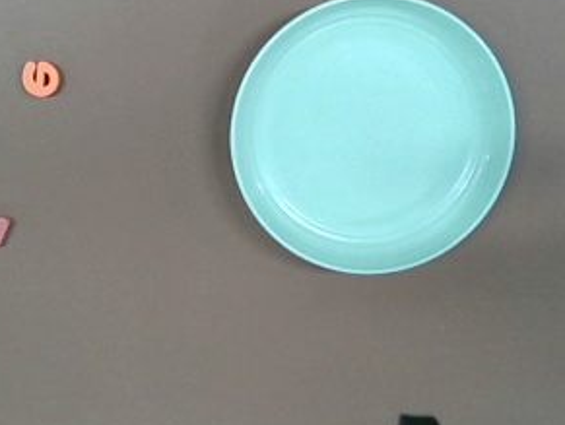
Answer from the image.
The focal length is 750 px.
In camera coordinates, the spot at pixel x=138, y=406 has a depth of 59 centimeters.
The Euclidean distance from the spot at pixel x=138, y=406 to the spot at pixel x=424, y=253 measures 25 centimeters.
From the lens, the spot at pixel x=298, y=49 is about 52 centimeters away.
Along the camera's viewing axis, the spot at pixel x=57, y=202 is 55 centimeters out.
